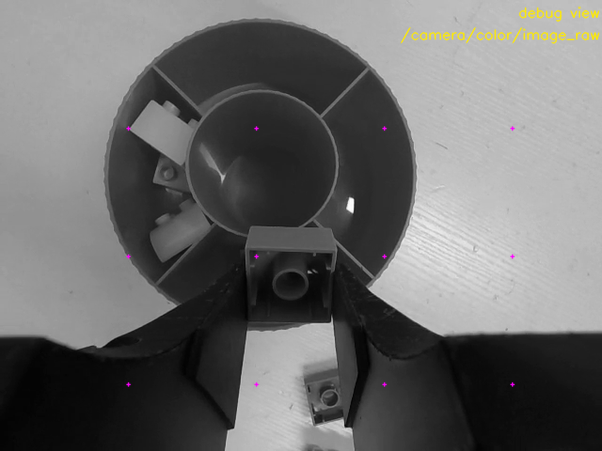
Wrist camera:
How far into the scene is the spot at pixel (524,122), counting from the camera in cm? 28.3 cm
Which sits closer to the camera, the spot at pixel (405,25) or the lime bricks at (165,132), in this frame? the lime bricks at (165,132)
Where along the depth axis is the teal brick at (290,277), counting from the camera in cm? 14.2 cm
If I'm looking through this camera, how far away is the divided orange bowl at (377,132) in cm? 19.4 cm
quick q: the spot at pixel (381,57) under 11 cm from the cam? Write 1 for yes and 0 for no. 0
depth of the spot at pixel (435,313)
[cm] 27.6 cm
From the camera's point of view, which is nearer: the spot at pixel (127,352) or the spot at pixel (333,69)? the spot at pixel (127,352)
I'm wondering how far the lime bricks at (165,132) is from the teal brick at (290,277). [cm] 9.9 cm
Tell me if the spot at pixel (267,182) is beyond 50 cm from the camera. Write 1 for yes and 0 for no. 0
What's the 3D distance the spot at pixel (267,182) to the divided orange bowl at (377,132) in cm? 7.8 cm
